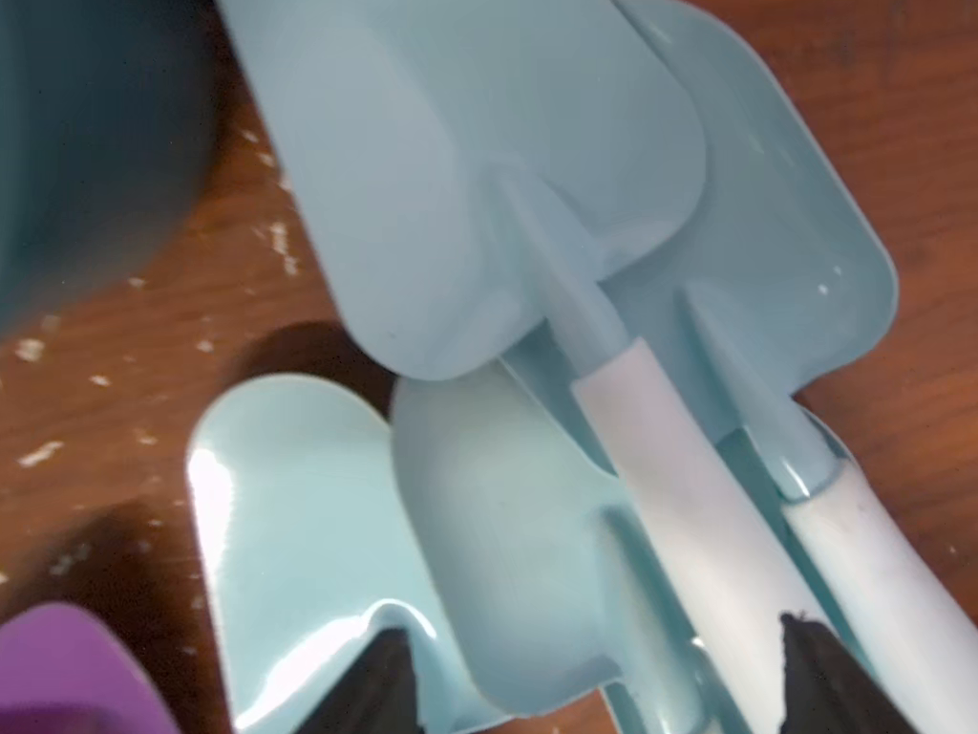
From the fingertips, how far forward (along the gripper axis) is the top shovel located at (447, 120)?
6.8cm.
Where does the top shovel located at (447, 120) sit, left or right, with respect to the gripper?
Left.
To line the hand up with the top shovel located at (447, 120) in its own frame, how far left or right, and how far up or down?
2.8cm to the left, then 6.0cm up.
